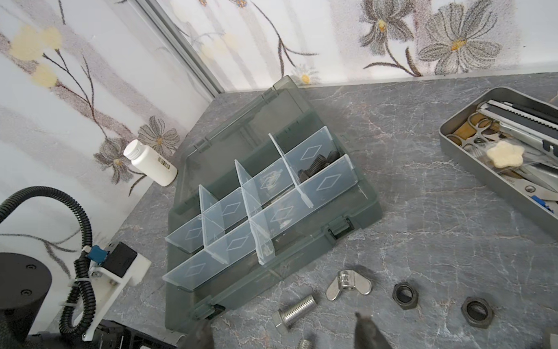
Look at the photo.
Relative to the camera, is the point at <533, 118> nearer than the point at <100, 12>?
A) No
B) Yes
B) Yes
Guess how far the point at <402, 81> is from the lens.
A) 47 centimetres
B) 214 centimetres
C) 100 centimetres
A) 47 centimetres
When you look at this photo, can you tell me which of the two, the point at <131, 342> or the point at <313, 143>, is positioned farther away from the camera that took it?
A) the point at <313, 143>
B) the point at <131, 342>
A) the point at <313, 143>
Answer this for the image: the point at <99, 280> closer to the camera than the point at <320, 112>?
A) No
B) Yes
B) Yes
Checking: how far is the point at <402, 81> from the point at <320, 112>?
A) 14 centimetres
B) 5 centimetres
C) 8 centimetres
A) 14 centimetres
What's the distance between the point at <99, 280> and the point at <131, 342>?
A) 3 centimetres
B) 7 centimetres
B) 7 centimetres
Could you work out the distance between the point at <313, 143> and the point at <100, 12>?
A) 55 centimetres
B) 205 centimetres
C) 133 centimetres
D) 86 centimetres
A) 55 centimetres
